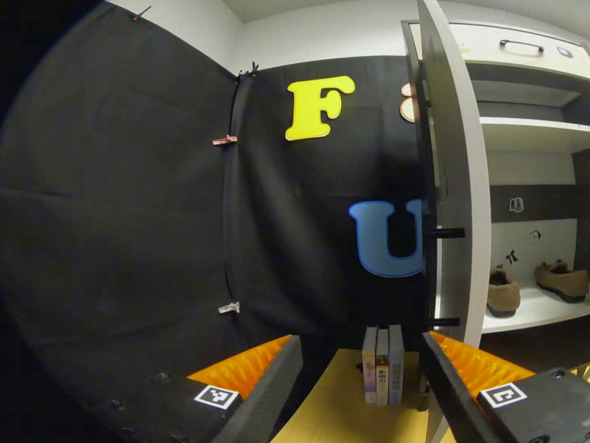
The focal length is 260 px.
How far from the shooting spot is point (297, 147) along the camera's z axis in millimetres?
941

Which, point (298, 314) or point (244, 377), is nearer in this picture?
point (244, 377)

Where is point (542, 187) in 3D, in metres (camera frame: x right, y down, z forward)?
(0.705, -0.118, 0.461)

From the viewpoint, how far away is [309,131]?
0.92 metres

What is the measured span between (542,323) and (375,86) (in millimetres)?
1071

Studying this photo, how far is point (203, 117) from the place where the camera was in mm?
833

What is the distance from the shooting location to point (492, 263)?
1.815 feet

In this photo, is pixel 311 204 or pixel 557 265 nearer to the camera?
pixel 557 265

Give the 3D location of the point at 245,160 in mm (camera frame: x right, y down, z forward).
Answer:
(-207, -271, 973)

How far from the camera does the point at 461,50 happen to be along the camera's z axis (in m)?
0.34

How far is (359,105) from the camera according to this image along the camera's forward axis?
87.6 cm

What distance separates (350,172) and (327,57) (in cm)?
65.1

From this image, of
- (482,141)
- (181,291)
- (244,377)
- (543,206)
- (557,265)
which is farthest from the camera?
(181,291)

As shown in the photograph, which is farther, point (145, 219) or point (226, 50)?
point (226, 50)

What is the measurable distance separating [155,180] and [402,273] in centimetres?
91.7

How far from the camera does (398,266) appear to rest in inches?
33.93

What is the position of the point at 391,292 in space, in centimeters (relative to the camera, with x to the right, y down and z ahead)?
(35.8, 31.4, 87.4)

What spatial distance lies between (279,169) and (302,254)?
14.92 inches

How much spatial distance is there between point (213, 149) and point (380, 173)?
64.0 cm

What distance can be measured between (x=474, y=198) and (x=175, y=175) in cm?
80.5

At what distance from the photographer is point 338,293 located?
93.0cm

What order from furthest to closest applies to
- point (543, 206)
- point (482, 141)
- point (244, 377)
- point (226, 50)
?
point (226, 50)
point (543, 206)
point (482, 141)
point (244, 377)

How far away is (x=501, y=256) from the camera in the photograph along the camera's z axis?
1.769 feet
